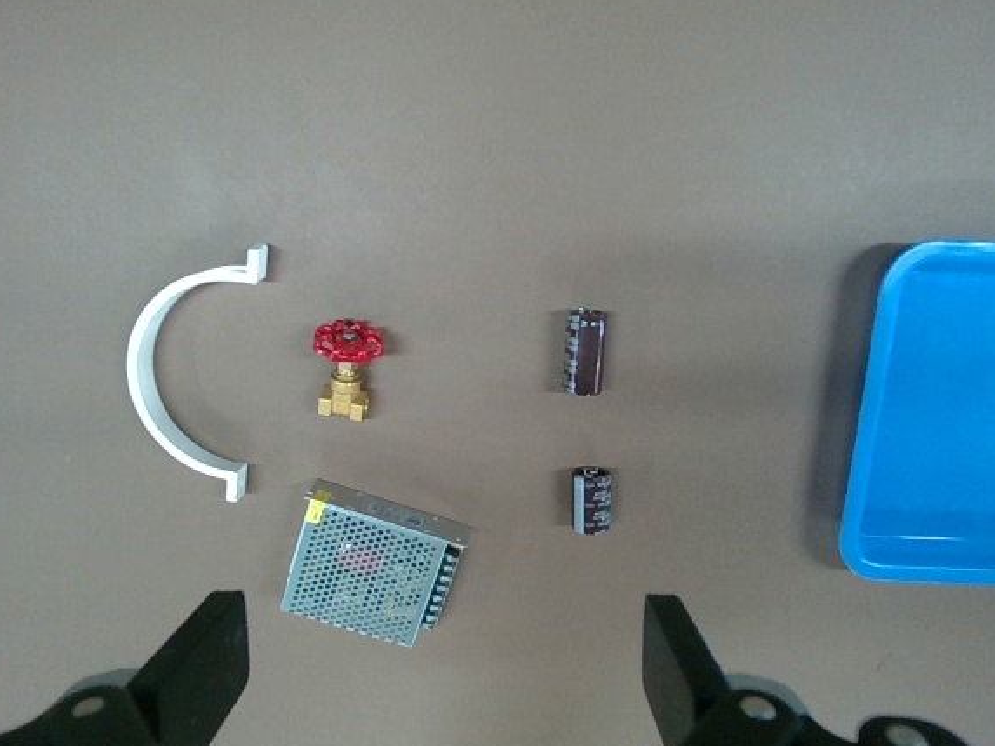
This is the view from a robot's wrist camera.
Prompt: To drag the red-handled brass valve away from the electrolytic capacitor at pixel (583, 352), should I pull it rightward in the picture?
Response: No.

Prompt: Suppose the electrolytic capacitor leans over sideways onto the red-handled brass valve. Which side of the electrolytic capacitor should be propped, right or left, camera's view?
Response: Left.

